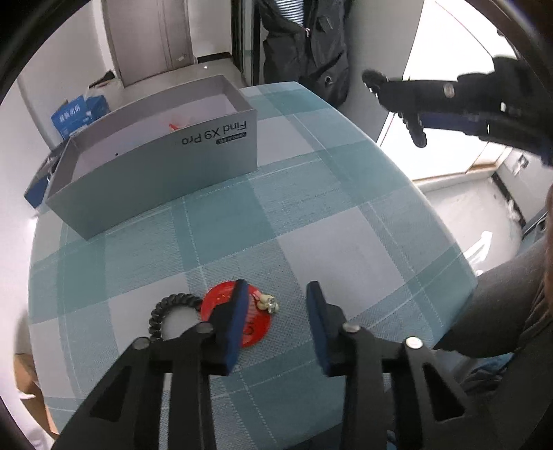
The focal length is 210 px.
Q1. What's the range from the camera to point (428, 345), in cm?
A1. 11.2

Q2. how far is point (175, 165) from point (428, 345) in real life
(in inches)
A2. 9.0

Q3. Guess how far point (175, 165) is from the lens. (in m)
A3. 0.137

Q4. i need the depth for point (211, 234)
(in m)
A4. 0.151

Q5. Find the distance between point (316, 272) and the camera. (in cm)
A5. 14.1

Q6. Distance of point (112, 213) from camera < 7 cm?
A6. no

